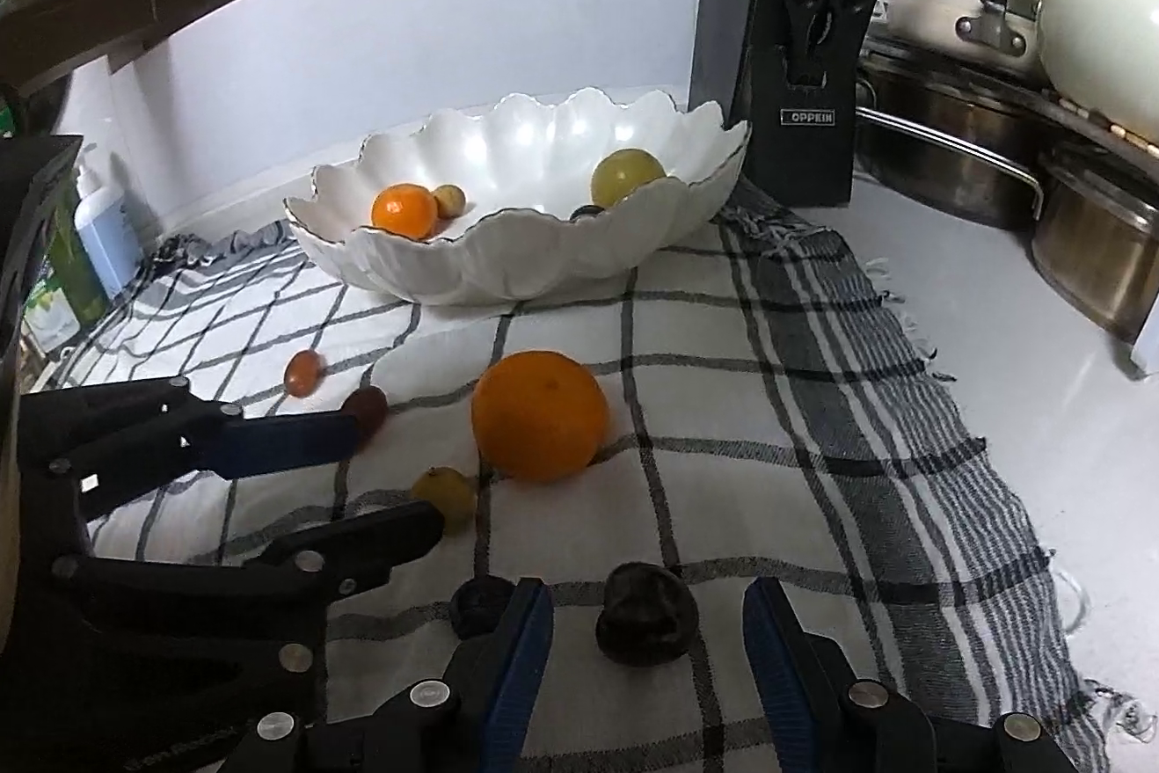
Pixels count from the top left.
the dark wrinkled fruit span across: 2.5 centimeters.
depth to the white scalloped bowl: 20.9 centimeters.
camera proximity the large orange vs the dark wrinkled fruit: The dark wrinkled fruit.
